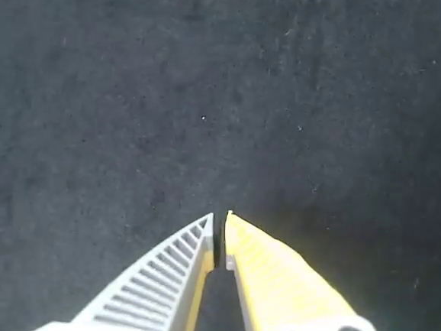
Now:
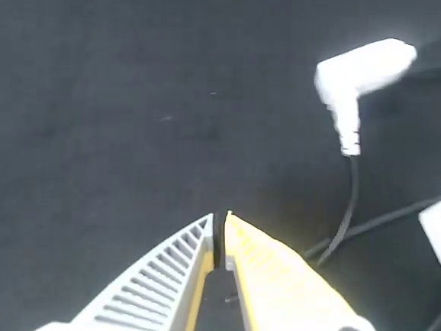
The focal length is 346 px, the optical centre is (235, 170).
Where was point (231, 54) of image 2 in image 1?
out of view
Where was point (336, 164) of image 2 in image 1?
out of view
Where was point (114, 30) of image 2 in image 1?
out of view
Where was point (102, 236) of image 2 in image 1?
[331, 158]
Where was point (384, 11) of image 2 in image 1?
out of view
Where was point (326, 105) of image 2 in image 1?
out of view
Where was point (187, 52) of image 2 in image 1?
out of view
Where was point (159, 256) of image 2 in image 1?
on the gripper
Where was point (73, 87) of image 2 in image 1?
out of view
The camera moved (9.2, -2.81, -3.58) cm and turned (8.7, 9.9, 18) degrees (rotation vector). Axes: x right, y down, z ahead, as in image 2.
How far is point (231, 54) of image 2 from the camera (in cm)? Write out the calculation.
Same point in image 1: out of view, so can't triangulate
Estimated depth ≈ 23.2 cm
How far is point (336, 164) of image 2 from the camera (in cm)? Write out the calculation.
Same point in image 1: out of view, so can't triangulate
Estimated depth ≈ 22.2 cm
